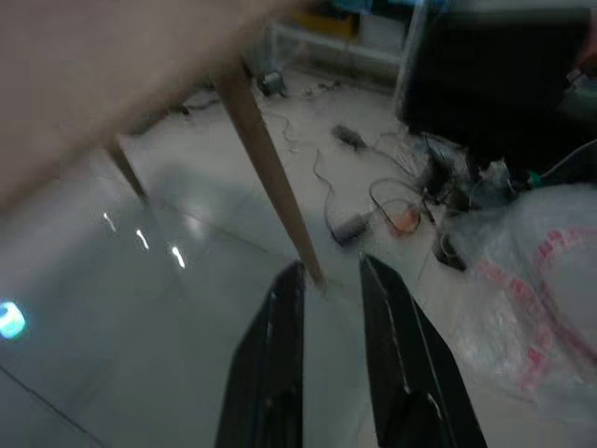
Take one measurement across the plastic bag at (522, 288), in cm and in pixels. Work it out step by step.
Actual size: about 48.1 cm
Edges: (522, 195), (522, 398)
Size in pixels = 398 - 195 = 203 px
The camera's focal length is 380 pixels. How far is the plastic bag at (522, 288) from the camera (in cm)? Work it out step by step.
Depth = focal length * actual size / size in pixels = 380 * 48.1 / 203 = 90.0 cm
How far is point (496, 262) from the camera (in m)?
0.916
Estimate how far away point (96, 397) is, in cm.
83.3
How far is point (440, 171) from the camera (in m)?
1.165
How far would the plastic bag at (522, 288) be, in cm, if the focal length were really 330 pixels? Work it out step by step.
Depth = focal length * actual size / size in pixels = 330 * 48.1 / 203 = 78.2 cm
